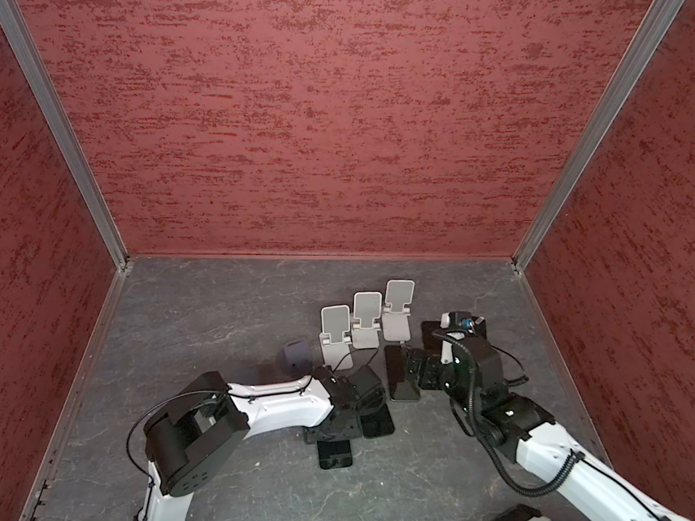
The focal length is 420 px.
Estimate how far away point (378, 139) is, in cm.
96.2
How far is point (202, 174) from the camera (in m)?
1.043
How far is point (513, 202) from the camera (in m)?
1.114
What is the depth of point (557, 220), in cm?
111.3
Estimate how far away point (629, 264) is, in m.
0.866
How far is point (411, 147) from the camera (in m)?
0.980
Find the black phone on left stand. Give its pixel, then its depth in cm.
(392, 375), 98.0 cm
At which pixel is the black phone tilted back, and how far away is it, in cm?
(385, 424), 90.4 cm
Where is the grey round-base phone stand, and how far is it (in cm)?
(296, 354), 95.5 cm
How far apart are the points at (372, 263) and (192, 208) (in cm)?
52.8
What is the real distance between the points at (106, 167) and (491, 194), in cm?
98.4
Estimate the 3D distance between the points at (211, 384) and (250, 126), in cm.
65.2
